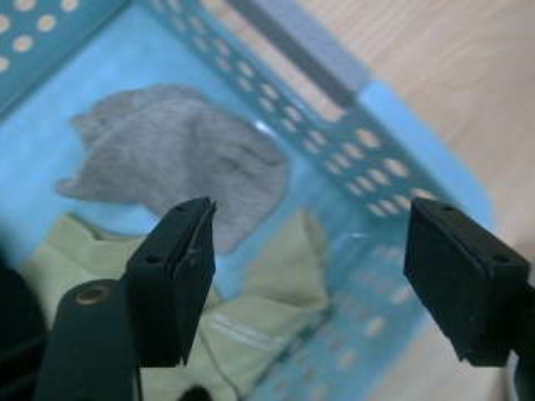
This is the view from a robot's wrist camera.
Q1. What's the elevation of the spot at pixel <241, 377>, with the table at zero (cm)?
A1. 2.5 cm.

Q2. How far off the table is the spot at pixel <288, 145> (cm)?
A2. 0.0 cm.

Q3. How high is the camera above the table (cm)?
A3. 19.7 cm.

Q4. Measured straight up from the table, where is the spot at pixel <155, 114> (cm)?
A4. 3.6 cm.

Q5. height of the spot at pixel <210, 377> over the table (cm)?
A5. 2.2 cm.

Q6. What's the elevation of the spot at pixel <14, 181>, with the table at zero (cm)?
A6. 0.0 cm.

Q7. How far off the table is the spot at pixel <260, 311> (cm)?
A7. 3.0 cm.

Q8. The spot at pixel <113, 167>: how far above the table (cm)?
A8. 2.7 cm.

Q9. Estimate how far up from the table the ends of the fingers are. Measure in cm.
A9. 8.4 cm.

